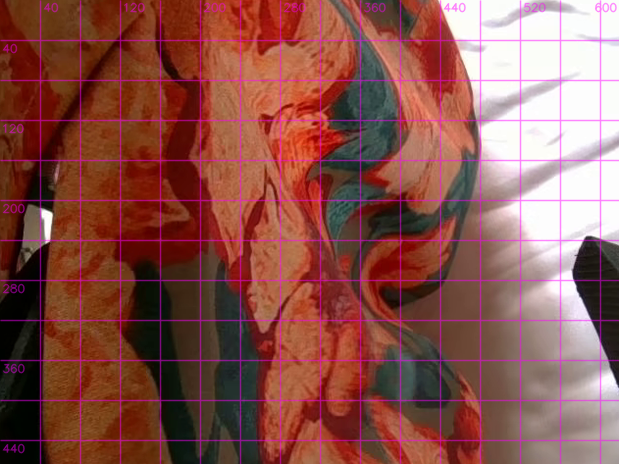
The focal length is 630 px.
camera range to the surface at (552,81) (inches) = 17.5
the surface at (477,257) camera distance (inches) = 16.3
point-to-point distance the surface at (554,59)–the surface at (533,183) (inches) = 3.7
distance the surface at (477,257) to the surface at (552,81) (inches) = 5.3
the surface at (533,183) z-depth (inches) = 16.6
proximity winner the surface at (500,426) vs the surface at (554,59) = surface at (500,426)
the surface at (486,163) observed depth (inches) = 17.3
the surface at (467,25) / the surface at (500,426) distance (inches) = 11.5
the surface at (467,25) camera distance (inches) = 19.1
